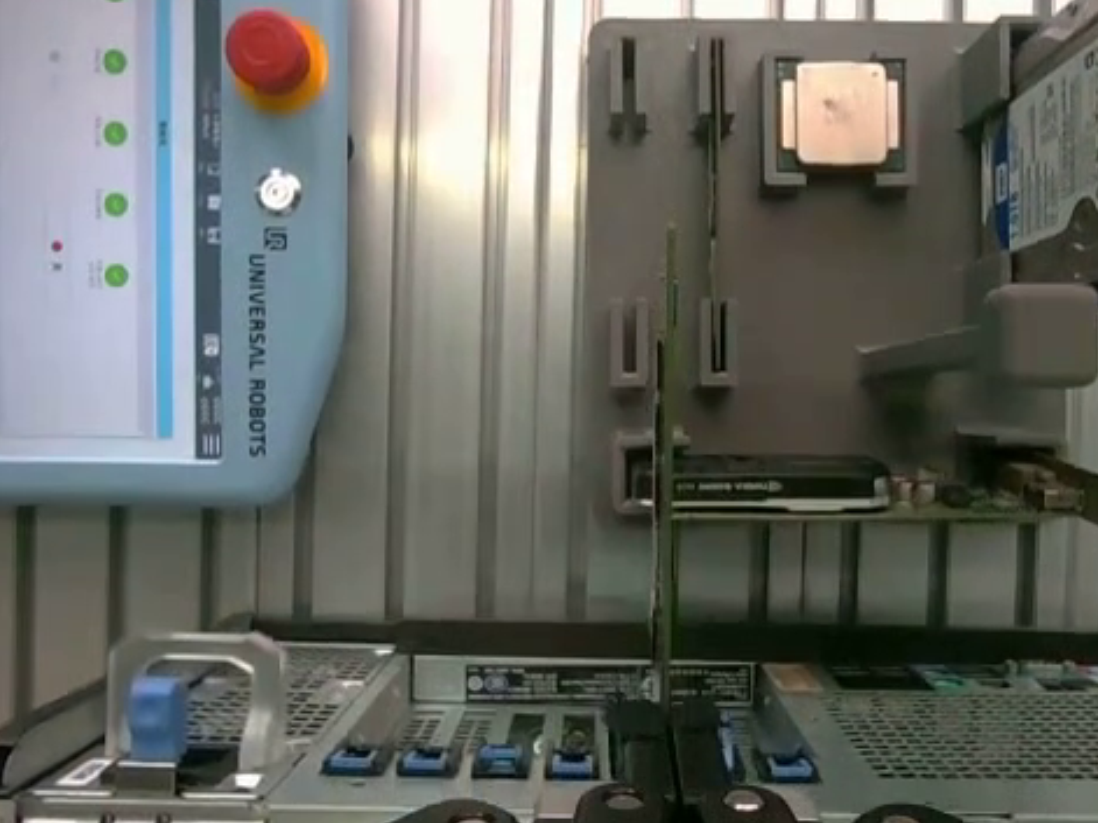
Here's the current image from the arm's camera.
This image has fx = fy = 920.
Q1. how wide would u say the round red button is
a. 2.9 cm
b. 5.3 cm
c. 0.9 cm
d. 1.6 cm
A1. a

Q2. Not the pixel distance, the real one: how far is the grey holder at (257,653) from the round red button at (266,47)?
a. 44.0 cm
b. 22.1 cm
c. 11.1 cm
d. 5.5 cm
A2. b

